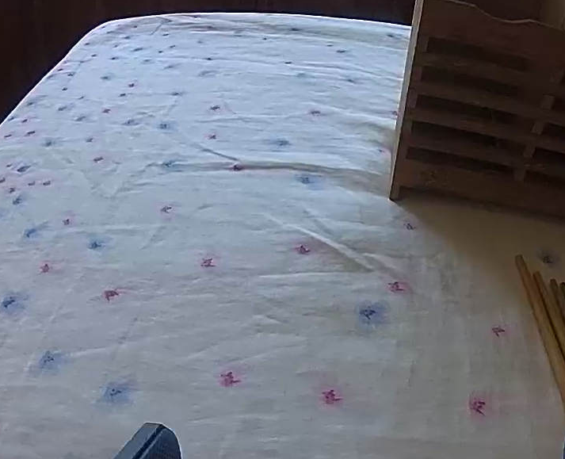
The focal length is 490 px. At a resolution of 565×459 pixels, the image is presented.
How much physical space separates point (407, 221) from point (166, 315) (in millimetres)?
134

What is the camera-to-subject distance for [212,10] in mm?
1232

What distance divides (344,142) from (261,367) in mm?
176

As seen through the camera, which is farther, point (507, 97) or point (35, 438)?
point (507, 97)

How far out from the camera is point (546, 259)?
0.777 ft

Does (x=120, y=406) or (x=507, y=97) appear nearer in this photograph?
(x=120, y=406)

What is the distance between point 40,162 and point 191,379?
19.7 centimetres

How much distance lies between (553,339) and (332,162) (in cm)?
16.2

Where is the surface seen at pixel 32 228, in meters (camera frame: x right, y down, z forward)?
(-0.138, -0.004, 0.244)

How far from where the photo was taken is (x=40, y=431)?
0.160m

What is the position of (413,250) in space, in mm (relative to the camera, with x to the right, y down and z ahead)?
(65, 10, 238)

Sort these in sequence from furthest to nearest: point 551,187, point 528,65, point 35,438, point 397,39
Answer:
point 397,39
point 551,187
point 528,65
point 35,438

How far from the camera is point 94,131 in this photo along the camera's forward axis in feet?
1.053

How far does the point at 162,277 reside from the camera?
221 millimetres

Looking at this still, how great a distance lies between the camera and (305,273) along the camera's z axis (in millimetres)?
224

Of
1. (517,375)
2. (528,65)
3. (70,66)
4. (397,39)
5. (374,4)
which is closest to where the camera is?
(517,375)

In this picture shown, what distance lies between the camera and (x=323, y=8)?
121.8cm

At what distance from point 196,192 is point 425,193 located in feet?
0.427

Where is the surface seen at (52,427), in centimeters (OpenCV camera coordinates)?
(-9.1, 7.1, 16.1)

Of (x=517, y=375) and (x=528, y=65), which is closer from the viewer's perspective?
(x=517, y=375)

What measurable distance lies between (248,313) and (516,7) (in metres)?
0.219

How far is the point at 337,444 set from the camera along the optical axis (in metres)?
0.161

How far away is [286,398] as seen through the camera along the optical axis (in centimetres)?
17.5
